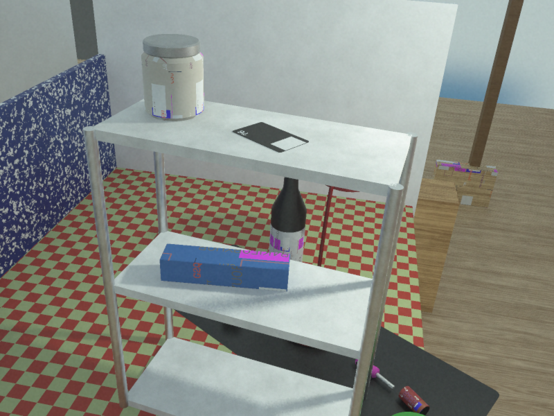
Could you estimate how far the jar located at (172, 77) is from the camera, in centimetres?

67 cm.

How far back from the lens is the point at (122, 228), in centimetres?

139 cm.

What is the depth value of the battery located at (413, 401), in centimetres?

92 cm.

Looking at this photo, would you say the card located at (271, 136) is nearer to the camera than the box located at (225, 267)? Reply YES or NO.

YES.

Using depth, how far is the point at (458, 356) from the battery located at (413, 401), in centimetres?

135 cm.

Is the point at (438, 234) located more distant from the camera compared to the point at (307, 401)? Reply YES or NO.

YES.

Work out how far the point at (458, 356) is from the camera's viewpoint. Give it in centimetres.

215 cm.

